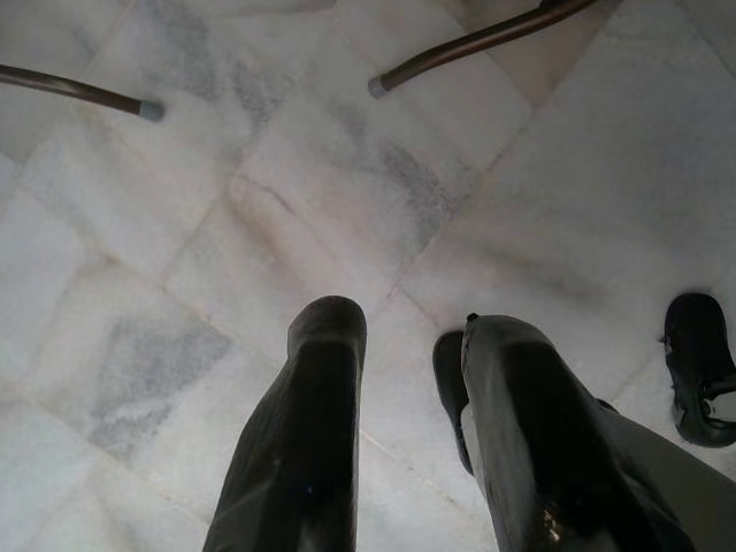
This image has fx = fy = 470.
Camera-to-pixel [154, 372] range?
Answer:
69.2 centimetres
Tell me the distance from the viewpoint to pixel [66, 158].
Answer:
69.4 centimetres
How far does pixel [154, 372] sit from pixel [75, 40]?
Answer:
50.8 centimetres
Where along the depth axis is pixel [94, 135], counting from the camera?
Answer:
69.1 centimetres
